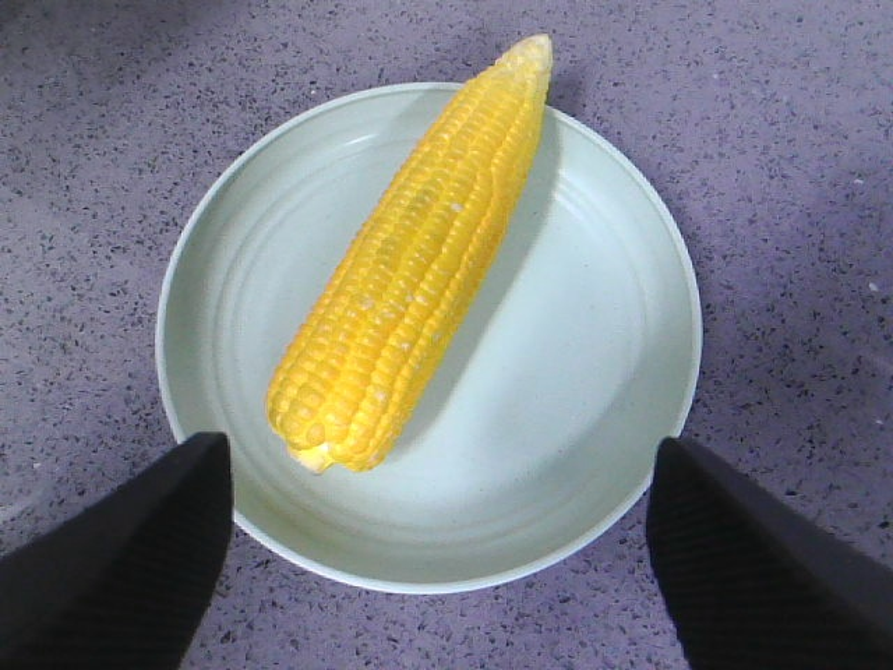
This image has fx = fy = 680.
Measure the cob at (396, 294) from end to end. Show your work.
Real size ≈ 18.3 cm
Edge pixels: (303, 464), (541, 35)
Apparent size = √((541 - 303)² + (464 - 35)²) = 491 px
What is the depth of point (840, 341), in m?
0.271
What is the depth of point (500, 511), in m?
0.241
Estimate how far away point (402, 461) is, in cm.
25.1
